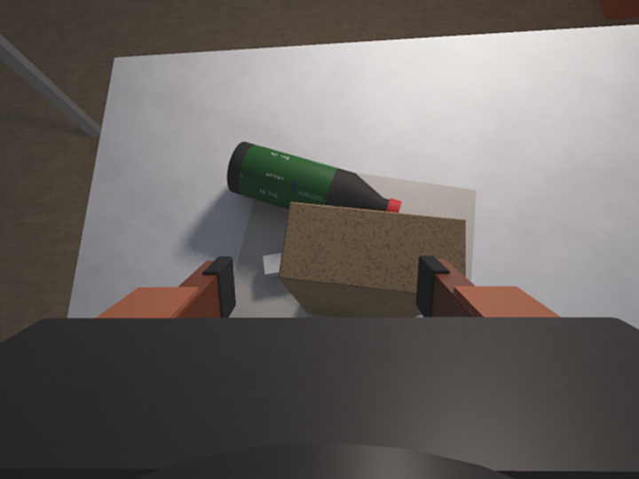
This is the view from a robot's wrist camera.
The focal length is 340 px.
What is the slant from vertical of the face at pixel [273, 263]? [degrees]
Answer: 90 degrees
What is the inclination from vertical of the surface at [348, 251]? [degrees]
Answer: 90 degrees
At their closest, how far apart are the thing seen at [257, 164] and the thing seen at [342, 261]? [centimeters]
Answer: 6 cm
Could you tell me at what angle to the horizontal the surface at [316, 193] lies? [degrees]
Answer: 30 degrees
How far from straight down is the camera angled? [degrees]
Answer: 17 degrees
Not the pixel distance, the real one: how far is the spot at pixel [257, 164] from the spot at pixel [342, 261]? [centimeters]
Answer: 23 cm
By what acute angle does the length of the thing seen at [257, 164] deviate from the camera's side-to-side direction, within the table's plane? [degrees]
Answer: 19 degrees
